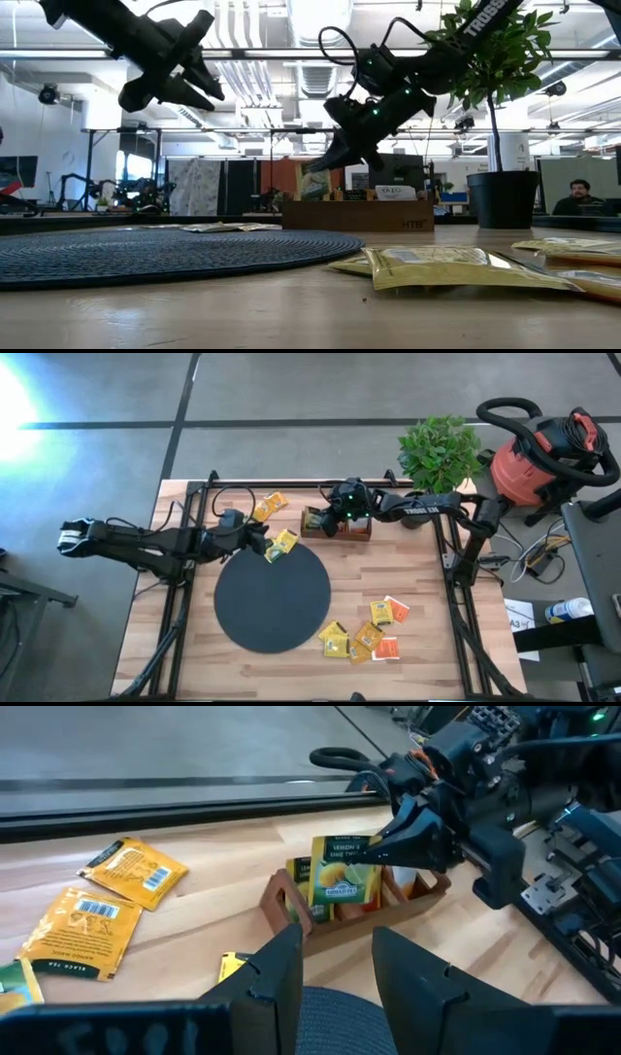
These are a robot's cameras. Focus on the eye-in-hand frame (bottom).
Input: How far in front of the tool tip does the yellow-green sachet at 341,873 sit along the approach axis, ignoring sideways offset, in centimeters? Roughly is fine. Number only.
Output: 20
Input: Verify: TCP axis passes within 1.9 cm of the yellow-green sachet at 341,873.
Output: no
